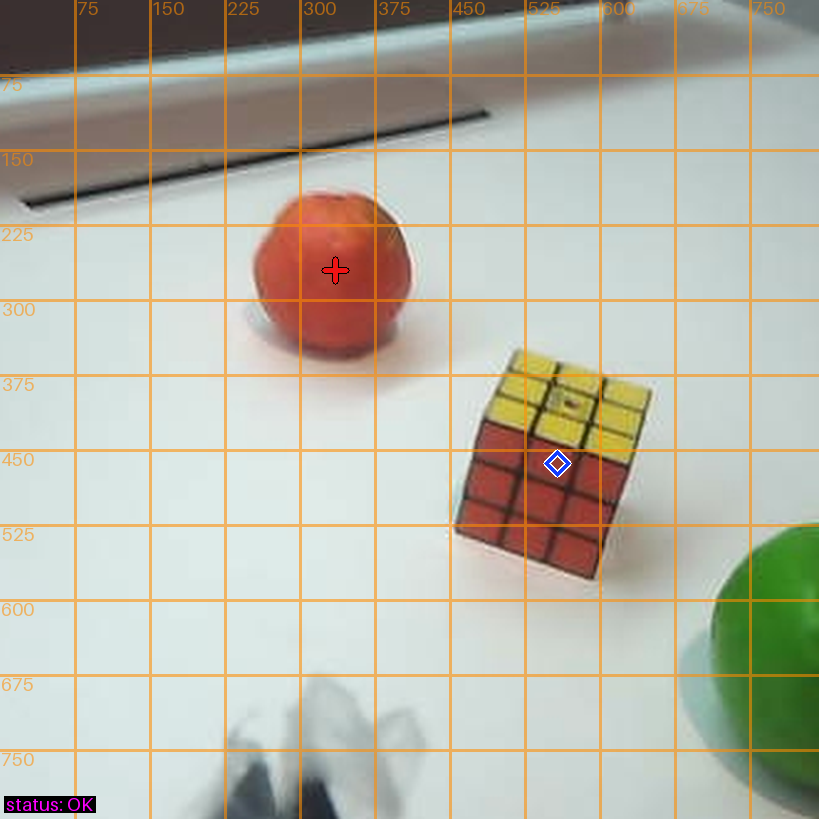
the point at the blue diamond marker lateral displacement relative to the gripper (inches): right 2.7
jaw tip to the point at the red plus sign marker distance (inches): 16.2
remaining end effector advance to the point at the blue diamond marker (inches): 10.9
